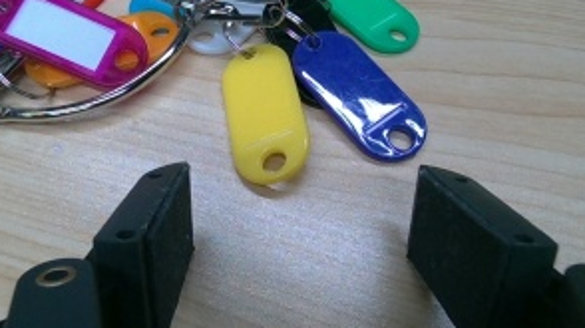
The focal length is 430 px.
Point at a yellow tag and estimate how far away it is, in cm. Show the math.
Position in the image: (265, 114)
Edges: (227, 124), (301, 105)
Span in the image = √((301 - 227)² + (124 - 105)²) = 76 px
Physical span ≈ 2.1 cm
Distance = focal length · physical span / span in the image = 430 · 2.1 / 76 = 11.9 cm
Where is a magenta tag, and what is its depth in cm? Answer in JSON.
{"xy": [64, 32], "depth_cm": 12.8}
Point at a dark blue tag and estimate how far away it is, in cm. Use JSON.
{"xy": [357, 94], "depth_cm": 12.5}
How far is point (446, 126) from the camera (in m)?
0.13
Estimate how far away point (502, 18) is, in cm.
15.0
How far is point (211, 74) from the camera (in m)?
0.14
